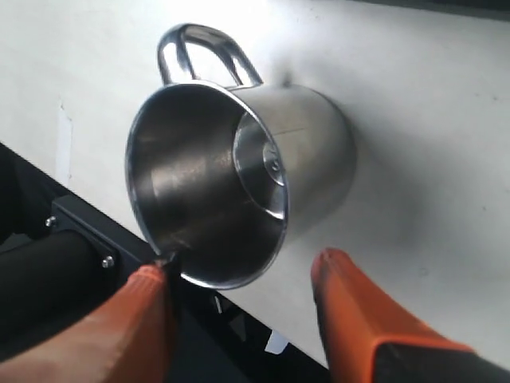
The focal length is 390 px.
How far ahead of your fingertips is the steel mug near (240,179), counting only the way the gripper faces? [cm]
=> 12.7
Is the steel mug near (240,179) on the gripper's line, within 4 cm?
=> yes
